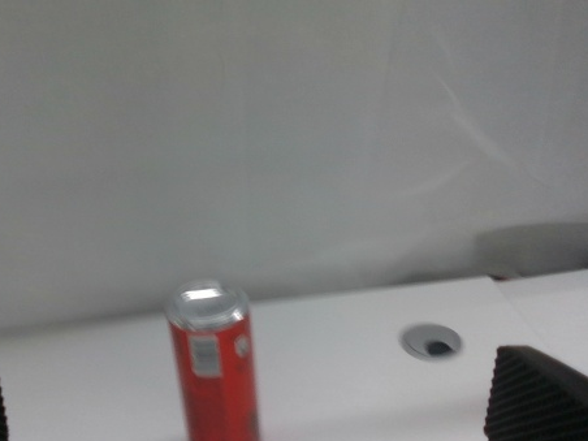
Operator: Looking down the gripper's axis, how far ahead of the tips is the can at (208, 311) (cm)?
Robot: 23.3 centimeters
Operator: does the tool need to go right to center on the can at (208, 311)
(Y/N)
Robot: N
